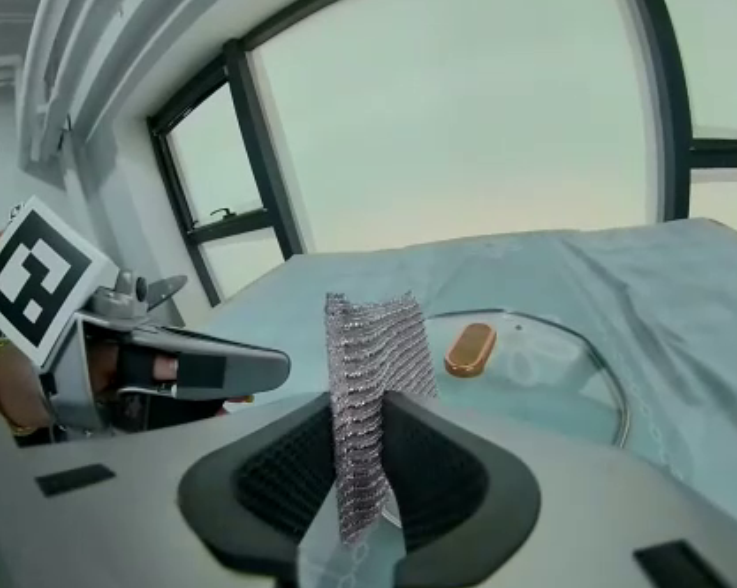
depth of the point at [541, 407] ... 9 inches.
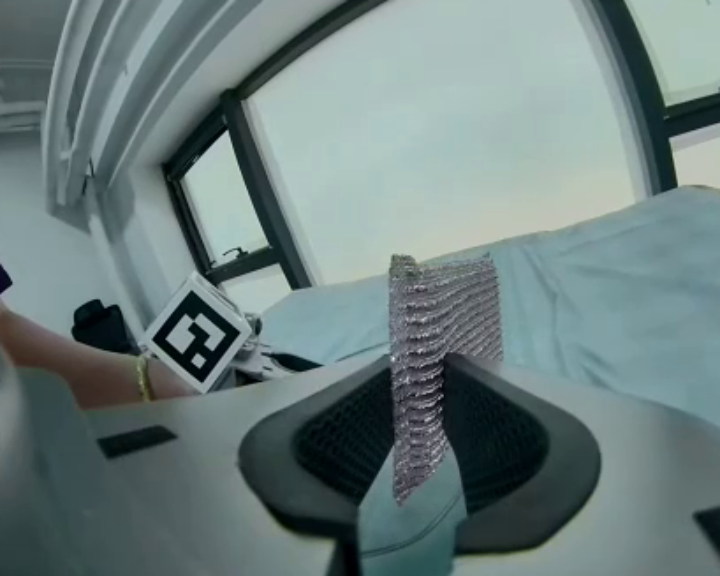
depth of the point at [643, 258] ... 10 inches.
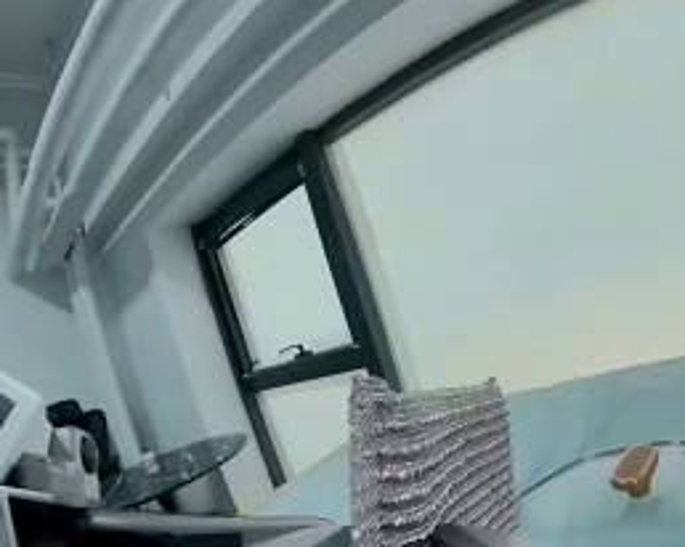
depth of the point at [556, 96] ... 42 inches.
